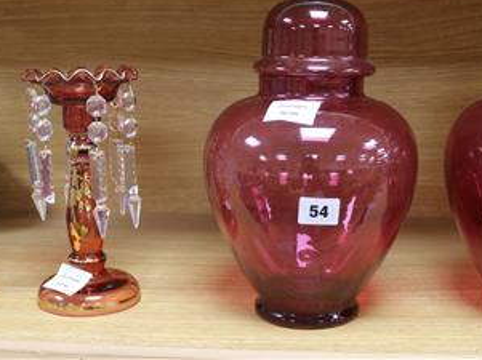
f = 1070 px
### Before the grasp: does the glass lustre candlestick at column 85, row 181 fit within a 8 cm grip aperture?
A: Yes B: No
B

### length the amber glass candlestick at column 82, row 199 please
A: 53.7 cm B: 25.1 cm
B

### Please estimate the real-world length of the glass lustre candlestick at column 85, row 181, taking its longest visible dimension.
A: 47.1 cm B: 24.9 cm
B

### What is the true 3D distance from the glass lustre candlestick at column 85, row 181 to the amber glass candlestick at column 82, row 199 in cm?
1.9 cm

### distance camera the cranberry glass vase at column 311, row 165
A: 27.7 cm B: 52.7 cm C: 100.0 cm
C

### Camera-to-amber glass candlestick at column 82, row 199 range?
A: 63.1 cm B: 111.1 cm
B

